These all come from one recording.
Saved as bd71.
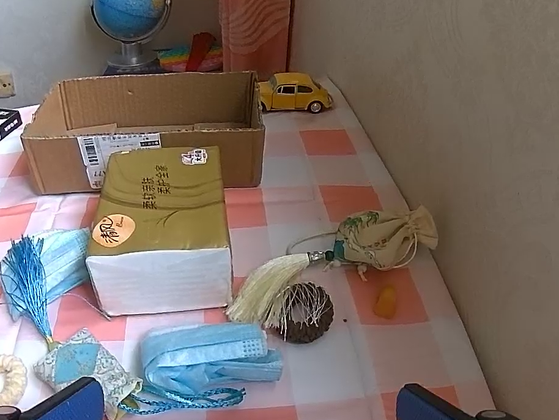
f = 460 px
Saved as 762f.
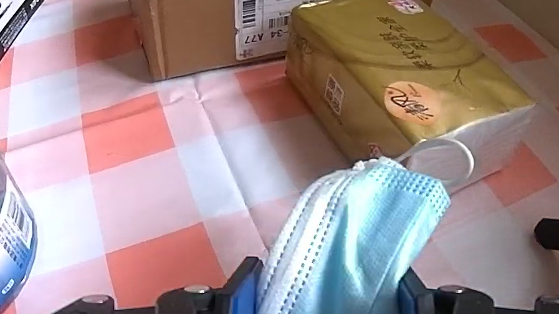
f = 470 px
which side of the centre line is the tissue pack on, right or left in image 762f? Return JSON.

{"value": "right"}

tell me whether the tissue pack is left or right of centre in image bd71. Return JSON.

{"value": "left"}

